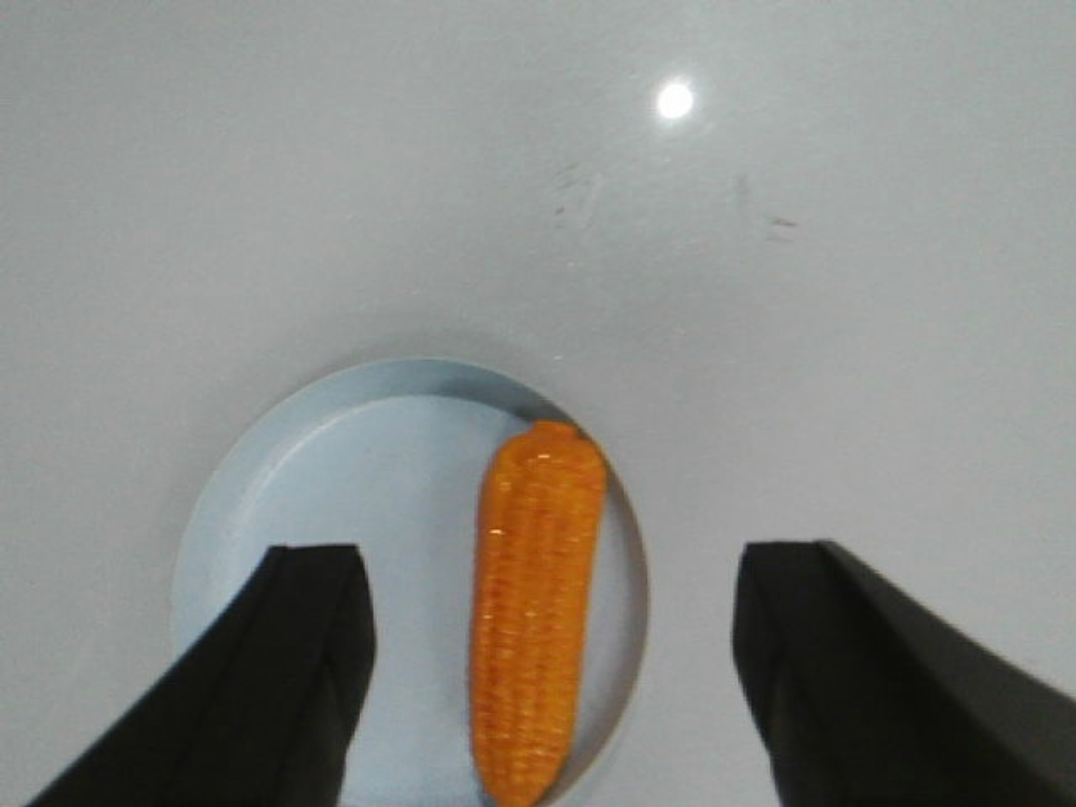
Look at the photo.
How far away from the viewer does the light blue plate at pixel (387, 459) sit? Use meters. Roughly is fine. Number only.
0.33
